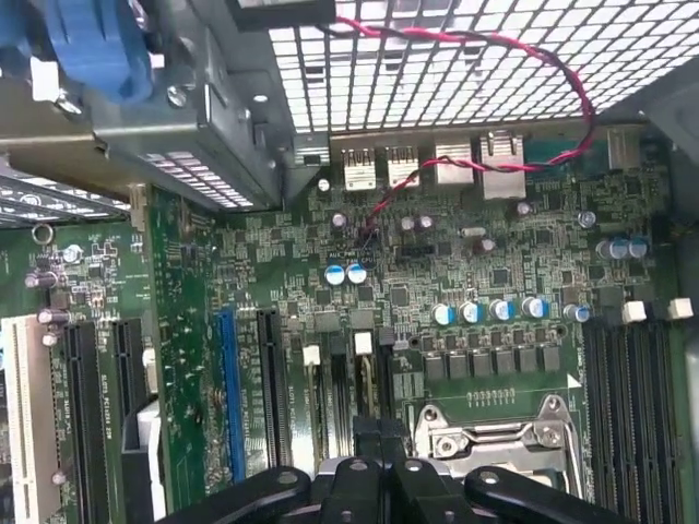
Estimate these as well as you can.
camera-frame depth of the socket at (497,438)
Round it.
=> Maybe 19 cm.
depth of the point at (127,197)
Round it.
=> Maybe 13 cm.
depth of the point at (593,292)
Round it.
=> Maybe 19 cm.
